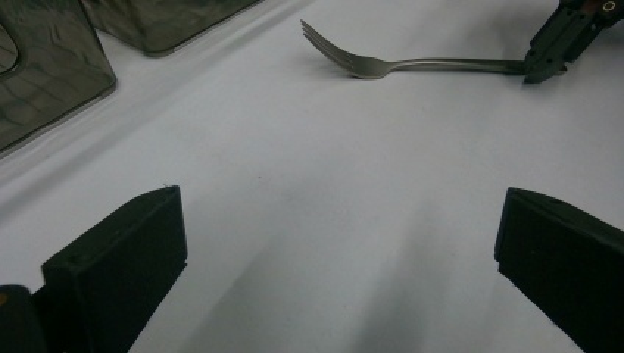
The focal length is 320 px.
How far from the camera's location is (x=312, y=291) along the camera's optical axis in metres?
0.117

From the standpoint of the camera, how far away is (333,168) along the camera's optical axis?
153mm

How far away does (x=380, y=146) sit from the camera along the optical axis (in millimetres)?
165

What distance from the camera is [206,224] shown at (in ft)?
0.428

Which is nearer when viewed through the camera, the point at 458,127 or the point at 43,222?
the point at 43,222

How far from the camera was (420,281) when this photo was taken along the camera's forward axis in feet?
0.403

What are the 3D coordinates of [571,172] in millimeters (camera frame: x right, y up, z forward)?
(136, 1, 164)

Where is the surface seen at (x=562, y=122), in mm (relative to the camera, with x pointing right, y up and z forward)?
(151, 32, 189)

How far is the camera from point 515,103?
0.196 metres

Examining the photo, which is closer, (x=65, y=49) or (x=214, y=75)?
(x=65, y=49)

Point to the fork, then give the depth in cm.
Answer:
(411, 66), 21.0 cm

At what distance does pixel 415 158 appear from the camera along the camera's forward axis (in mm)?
162

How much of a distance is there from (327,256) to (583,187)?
0.137 meters

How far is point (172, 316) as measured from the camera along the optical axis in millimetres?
108

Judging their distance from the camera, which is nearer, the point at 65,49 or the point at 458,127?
the point at 65,49

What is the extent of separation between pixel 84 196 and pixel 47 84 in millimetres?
56

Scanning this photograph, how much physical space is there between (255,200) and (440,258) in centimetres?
8.1

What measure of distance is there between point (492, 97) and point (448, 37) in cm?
6.9
